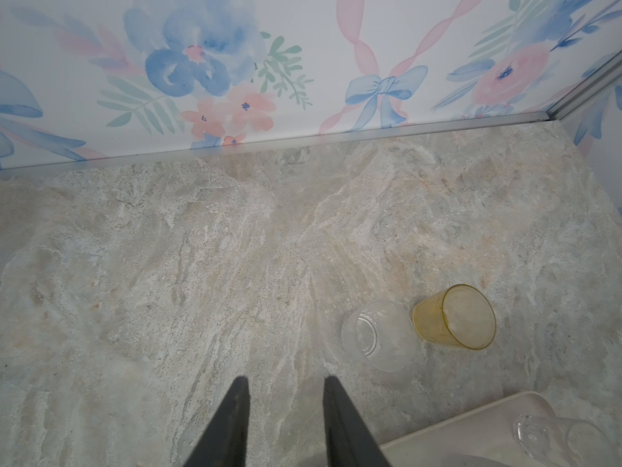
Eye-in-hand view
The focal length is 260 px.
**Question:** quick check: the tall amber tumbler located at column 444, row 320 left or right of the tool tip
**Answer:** right

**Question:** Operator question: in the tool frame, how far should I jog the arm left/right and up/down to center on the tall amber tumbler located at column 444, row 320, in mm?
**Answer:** right: 184 / down: 134

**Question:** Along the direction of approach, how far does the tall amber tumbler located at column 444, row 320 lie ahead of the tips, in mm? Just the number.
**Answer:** 174

